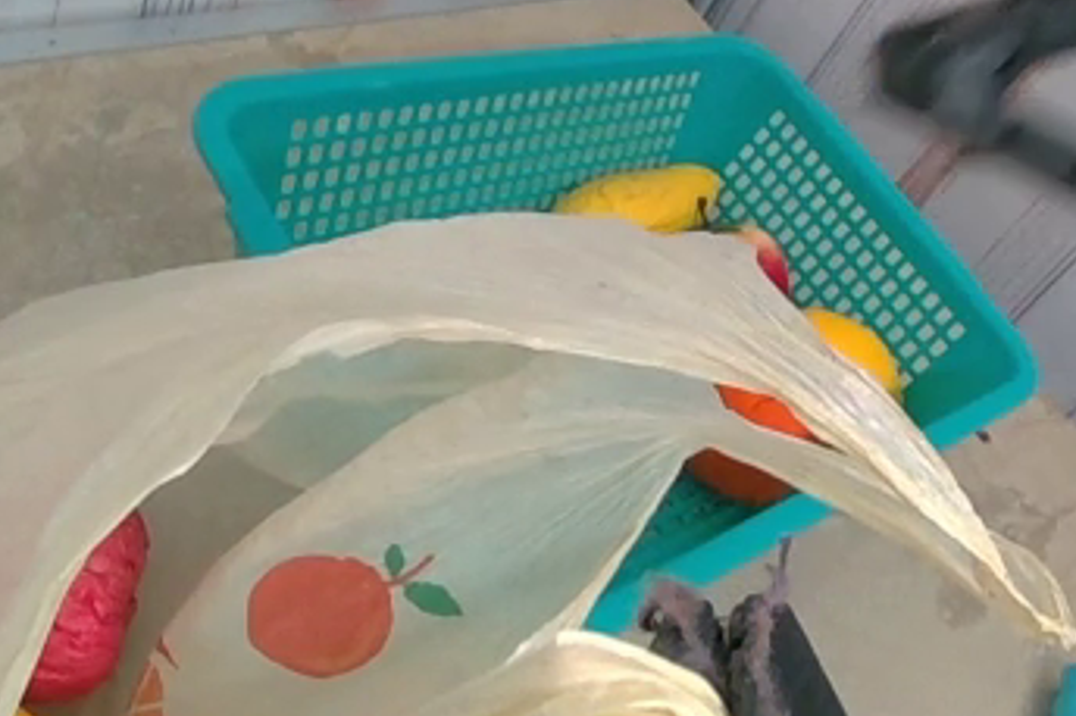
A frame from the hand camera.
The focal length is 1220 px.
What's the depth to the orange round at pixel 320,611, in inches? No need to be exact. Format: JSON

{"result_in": 14}

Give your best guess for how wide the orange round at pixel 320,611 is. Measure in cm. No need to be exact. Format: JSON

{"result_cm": 4}

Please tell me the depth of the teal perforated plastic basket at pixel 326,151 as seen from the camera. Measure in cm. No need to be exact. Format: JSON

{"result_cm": 53}

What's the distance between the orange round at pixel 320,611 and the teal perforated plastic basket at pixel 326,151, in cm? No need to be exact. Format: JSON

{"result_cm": 23}

